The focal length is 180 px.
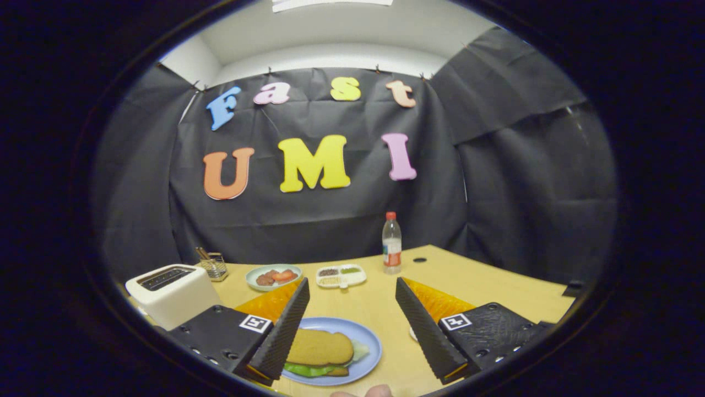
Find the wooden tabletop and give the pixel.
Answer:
(496, 286)

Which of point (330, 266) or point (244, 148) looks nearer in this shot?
point (330, 266)

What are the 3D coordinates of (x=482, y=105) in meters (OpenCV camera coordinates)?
(0.724, -0.637, 0.672)

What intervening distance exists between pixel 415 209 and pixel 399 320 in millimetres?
788

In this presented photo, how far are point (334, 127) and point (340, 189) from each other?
1.338 feet

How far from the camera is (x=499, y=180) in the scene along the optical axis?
716mm

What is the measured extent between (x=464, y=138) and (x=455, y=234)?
0.703 meters

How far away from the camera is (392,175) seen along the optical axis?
37.45 inches

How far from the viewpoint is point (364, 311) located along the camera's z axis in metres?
0.322

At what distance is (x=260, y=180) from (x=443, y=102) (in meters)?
1.341

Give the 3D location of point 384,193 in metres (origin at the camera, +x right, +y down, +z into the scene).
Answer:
(0.140, -0.047, 0.939)

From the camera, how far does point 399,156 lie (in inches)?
37.96

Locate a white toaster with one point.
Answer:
[170,289]

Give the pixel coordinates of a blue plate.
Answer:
[373,345]

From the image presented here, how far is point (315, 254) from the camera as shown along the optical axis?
84.0 centimetres

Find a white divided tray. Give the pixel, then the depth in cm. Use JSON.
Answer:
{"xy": [341, 275], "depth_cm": 53.4}

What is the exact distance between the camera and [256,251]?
29.99 inches

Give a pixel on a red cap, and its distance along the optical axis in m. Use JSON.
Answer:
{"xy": [391, 216], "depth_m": 0.549}

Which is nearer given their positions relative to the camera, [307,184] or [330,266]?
[330,266]

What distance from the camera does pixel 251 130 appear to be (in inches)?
30.98

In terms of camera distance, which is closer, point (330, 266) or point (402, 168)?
point (330, 266)

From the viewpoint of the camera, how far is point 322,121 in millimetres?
890

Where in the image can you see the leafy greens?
(308, 369)
